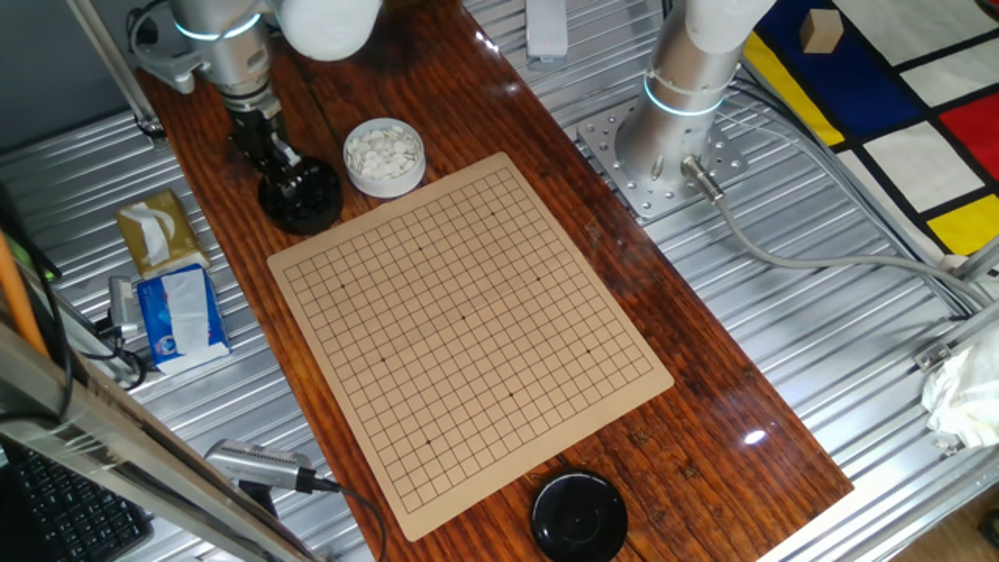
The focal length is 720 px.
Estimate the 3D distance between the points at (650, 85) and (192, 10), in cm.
63.5
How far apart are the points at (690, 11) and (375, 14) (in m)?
0.41
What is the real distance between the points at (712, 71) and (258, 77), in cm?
60.6
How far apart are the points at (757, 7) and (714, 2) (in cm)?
6.1
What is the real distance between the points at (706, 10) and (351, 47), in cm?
44.1
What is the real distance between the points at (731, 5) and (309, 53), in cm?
51.4
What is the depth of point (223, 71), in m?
0.87
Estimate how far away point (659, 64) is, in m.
1.04
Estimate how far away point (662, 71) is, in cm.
103.7
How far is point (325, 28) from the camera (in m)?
0.75
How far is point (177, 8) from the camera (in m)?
0.80
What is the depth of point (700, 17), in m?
0.91
